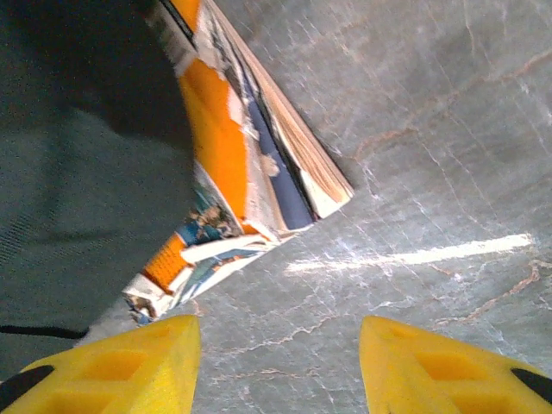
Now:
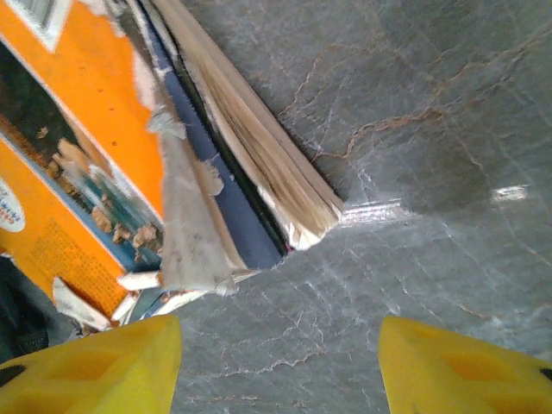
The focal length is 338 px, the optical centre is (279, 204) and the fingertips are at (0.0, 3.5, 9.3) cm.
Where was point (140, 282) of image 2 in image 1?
[200, 252]
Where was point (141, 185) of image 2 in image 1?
[214, 176]
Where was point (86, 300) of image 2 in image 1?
[148, 277]
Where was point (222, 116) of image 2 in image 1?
[282, 127]
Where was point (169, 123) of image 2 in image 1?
[250, 129]
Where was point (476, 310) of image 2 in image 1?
[444, 268]
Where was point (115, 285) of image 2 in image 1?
[175, 260]
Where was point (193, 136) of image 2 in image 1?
[262, 139]
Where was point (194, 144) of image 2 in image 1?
[262, 144]
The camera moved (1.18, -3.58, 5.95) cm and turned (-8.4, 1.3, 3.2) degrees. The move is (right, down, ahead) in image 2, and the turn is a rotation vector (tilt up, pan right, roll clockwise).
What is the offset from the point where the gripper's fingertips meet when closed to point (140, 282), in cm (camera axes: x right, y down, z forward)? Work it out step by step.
Same point in image 1: (200, 252)
Lens distortion: small
Without the rotation = (200, 252) rotated by (8.4, -1.3, -3.2) degrees = (194, 207)
Parallax in y = 207 - 282 = -75 px
Pixels from centre = 207 - 204 = 3 px
Depth = (focal length * move down - pixels from centre * move ahead) / parallax = (338 * (-3.58) - 3 * 5.95) / (-75) = (-1210.04 - 17.85) / (-75) = -1227.89 / (-75) = 16.4 cm
Right of the camera = (x - centre x) * depth / focal length = (140 - 279) * 16.4 / 338 = -6.7 cm
Down from the camera = (y - centre y) * depth / focal length = (282 - 204) * 16.4 / 338 = 3.8 cm
From the fingertips = (right, down, depth) - fingertips = (-6.7, 3.8, 16.4) - (0.0, 3.5, 9.3) = (-6.7, 0.3, 7.1) cm
Between the fingers? no
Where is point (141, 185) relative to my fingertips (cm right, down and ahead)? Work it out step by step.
Same point in image 1: (214, 176)
Lens distortion: small
Without the rotation = (214, 176) rotated by (8.4, -1.3, -3.2) degrees = (202, 129)
Parallax in x = 202 - 141 = 61 px
Pixels from centre = 202 - 279 = -77 px
Depth = (focal length * move right - pixels from centre * move ahead) / parallax = (338 * 1.18 - (-77) * 5.95) / 61 = (398.84 - (-458.15)) / 61 = 856.99 / 61 = 14.0 cm
Right of the camera = (x - centre x) * depth / focal length = (141 - 279) * 14.0 / 338 = -5.7 cm
Down from the camera = (y - centre y) * depth / focal length = (185 - 204) * 14.0 / 338 = -0.8 cm
From the fingertips = (right, down, depth) - fingertips = (-5.7, -0.8, 14.0) - (0.0, 3.5, 9.3) = (-5.7, -4.3, 4.7) cm
Between the fingers? no
